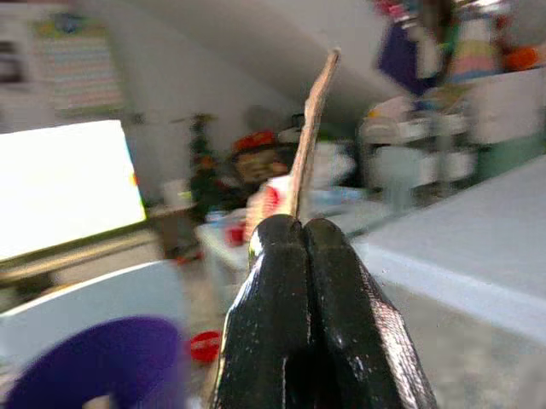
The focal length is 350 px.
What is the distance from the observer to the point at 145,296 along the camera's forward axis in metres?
0.83

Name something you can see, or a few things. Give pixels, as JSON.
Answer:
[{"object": "thin wrapper", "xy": [312, 127]}]

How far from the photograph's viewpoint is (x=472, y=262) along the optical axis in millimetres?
387

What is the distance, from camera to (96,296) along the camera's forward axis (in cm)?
78.8

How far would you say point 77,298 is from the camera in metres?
0.77

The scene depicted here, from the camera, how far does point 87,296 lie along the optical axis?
0.78 meters

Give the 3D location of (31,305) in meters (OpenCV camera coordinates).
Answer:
(-0.517, 0.221, 0.730)

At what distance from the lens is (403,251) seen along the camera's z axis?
1.419 feet

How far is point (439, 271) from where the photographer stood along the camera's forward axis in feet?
1.26

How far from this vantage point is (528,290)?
323mm

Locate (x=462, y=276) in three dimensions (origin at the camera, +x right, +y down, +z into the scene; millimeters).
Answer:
(197, 79, 364)
